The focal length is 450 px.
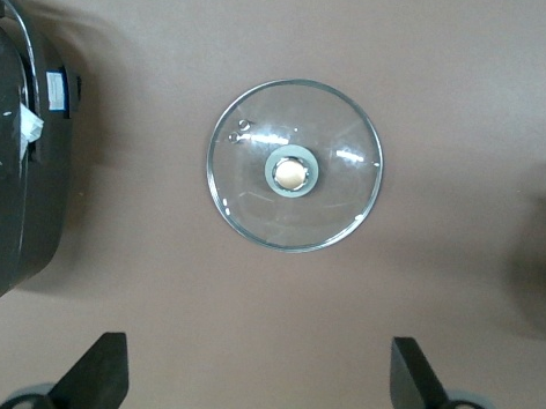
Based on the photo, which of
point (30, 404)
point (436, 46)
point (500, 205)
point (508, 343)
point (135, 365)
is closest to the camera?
point (30, 404)

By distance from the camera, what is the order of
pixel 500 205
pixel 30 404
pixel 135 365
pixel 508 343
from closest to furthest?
pixel 30 404
pixel 500 205
pixel 508 343
pixel 135 365

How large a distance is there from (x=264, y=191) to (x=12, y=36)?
0.349 m

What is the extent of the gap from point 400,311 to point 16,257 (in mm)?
507

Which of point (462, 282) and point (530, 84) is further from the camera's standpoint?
point (462, 282)

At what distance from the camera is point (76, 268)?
67.8 centimetres

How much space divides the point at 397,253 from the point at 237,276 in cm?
23.3

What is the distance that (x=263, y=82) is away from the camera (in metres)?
0.597

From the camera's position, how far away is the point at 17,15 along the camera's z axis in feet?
1.527

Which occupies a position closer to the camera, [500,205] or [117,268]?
[500,205]

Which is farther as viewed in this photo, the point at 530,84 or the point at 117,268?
the point at 117,268

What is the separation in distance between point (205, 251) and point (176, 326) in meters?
0.130

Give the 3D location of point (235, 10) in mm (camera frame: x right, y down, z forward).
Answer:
(-49, -253, 579)

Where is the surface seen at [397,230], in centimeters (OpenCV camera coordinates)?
(17.6, 3.7, 62.9)

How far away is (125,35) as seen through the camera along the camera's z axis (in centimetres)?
59.6

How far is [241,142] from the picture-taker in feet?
2.023

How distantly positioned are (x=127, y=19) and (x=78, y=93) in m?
0.118

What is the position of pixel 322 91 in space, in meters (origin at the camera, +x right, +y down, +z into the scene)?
(0.066, -0.151, 0.593)

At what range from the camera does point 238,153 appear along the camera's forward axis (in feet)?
2.034

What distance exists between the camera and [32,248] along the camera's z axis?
54.7 centimetres

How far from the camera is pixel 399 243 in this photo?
0.633 m

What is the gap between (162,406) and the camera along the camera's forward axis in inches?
28.34
